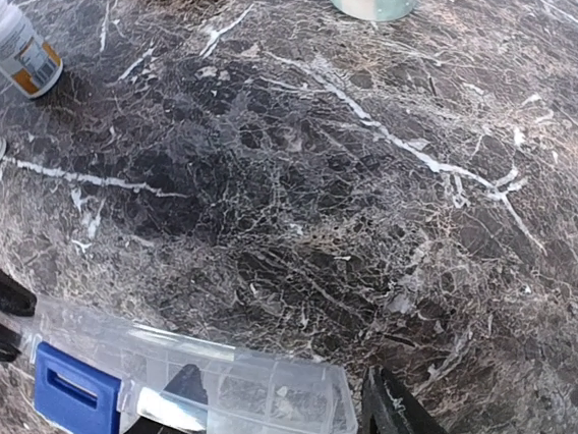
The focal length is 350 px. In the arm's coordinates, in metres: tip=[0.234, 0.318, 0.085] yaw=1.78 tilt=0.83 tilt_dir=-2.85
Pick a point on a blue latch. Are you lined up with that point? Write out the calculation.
Blue latch: at (76, 395)
Where the gripper would land if lowered vertically: (299, 364)
Gap right in the picture ≈ -0.045 m
Gap up in the picture ≈ -0.005 m
Picture right, in the arm's axes = (cos(yaw), sin(yaw)) = (cos(1.78), sin(1.78)) = (-0.208, 0.978)
Picture up, in the arm's axes = (-sin(yaw), cos(yaw)) = (-0.978, -0.208)
Move = gap right × picture right + gap up × picture up = -0.045 × (-0.208, 0.978) + (-0.005) × (-0.978, -0.208) = (0.014, -0.043) m
Target = tip + move = (0.234, 0.318) + (0.014, -0.043) = (0.248, 0.275) m
Length of the move = √(0.014² + (-0.043)²) = 0.045 m
Lined up (within 0.02 m)? 0.045 ≥ 0.02, so no
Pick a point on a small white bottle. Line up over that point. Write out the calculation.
Small white bottle: at (6, 37)
Where the gripper would land if lowered vertically: (299, 364)
Gap right in the picture ≈ -0.227 m
Gap up in the picture ≈ 0.214 m
Picture right, in the arm's axes = (cos(yaw), sin(yaw)) = (cos(1.78), sin(1.78)) = (-0.208, 0.978)
Picture up, in the arm's axes = (-sin(yaw), cos(yaw)) = (-0.978, -0.208)
Move = gap right × picture right + gap up × picture up = -0.227 × (-0.208, 0.978) + 0.214 × (-0.978, -0.208) = (-0.162, -0.267) m
Target = tip + move = (0.234, 0.318) + (-0.162, -0.267) = (0.072, 0.051) m
Length of the move = √((-0.162)² + (-0.267)²) = 0.312 m
Already lined up (within 0.02 m)? 0.312 ≥ 0.02, so no
